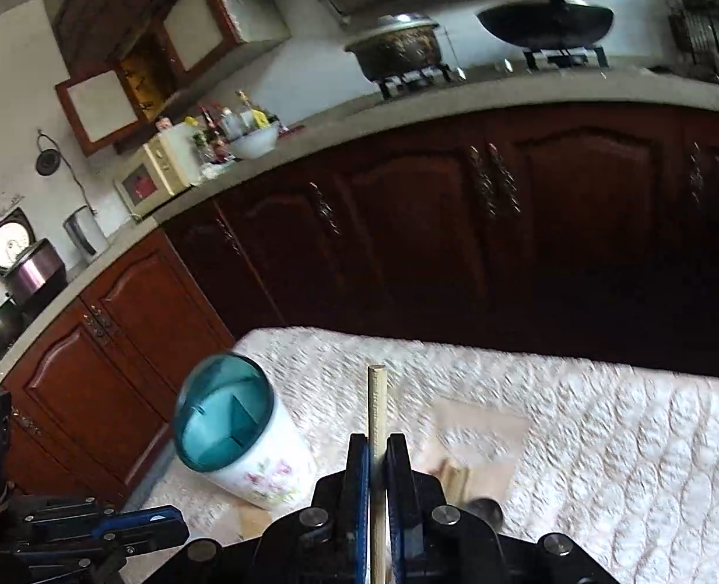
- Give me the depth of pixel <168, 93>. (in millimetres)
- 1425 mm
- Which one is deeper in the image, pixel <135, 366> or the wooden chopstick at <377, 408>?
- pixel <135, 366>
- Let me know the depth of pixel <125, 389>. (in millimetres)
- 1116 mm
